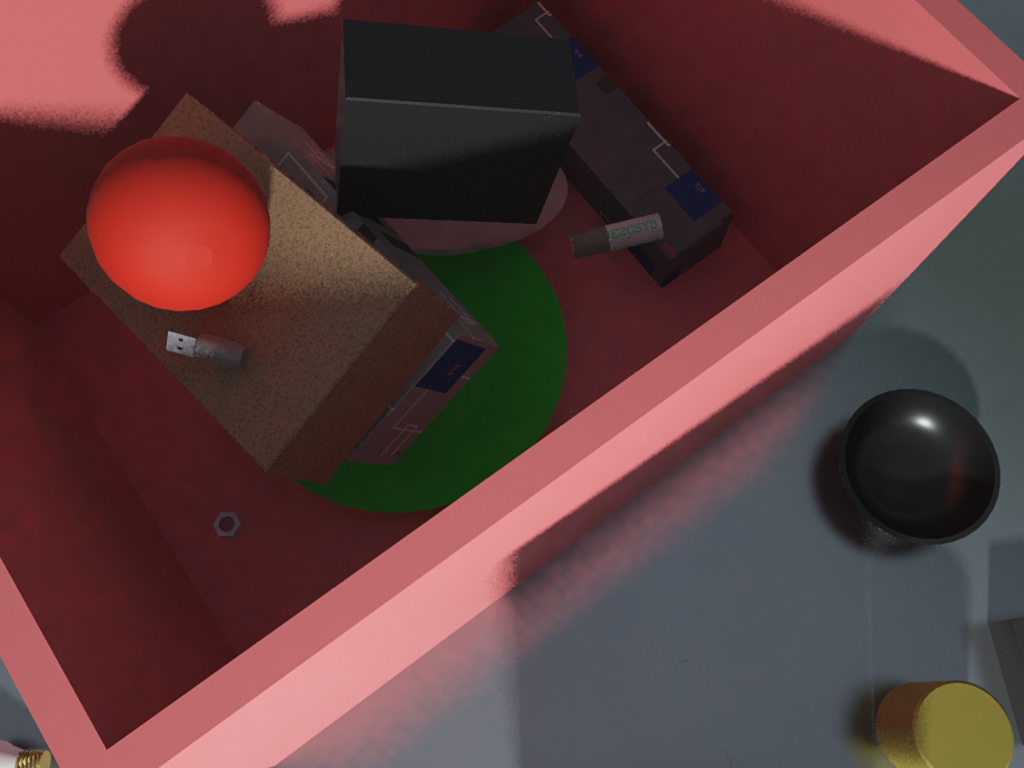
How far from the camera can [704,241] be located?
0.523 meters

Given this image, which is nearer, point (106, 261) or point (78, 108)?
point (106, 261)

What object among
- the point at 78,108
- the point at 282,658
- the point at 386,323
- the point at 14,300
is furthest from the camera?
the point at 14,300

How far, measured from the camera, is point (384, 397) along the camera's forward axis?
1.294ft

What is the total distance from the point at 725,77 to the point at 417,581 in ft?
1.081

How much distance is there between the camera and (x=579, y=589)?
495 mm

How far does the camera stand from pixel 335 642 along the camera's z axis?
0.913 ft

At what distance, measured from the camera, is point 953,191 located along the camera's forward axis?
0.326 m

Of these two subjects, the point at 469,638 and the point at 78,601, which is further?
the point at 469,638

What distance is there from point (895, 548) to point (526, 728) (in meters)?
0.222

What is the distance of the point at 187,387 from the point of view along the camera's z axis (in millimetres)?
381

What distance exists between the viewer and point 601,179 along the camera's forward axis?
0.526 meters

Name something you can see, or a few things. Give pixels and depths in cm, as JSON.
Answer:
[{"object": "bowl", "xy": [919, 467], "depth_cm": 51.4}, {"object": "box", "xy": [450, 122], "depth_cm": 38.0}]

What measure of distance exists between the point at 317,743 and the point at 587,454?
0.882 feet

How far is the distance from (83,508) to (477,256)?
25.4cm

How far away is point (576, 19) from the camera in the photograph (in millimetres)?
579

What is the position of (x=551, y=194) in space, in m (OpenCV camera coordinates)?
(0.022, -0.107, 0.522)

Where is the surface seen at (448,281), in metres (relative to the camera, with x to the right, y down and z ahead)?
(-0.038, -0.061, 0.545)
